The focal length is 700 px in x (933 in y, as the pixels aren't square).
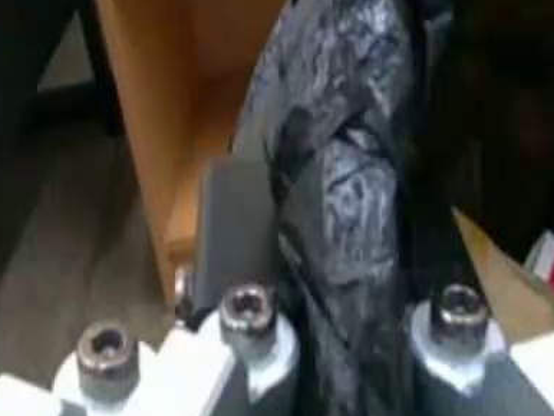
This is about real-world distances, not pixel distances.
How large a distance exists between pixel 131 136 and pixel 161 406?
0.619m

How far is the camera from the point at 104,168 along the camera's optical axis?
0.997m

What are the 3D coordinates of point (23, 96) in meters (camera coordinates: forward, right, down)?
(0.673, -0.248, -0.082)

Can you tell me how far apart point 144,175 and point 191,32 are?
0.279 metres

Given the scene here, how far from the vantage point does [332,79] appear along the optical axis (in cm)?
10.5

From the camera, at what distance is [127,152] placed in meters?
1.018

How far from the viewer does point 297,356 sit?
0.322 ft

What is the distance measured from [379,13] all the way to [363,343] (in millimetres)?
38

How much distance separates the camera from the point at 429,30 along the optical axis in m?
0.112

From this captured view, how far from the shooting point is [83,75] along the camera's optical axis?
1.092 metres

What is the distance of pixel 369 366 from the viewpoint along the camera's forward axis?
0.094m

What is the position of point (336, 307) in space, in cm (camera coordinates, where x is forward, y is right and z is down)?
(9.6, 0.8, 1.0)

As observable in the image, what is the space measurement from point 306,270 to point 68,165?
974 mm

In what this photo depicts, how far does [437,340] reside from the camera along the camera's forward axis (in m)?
0.098

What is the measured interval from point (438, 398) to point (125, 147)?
0.965 m

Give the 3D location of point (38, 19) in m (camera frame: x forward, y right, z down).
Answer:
(0.721, -0.252, -0.149)

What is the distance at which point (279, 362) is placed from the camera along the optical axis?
0.097 m

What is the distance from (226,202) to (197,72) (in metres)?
0.847
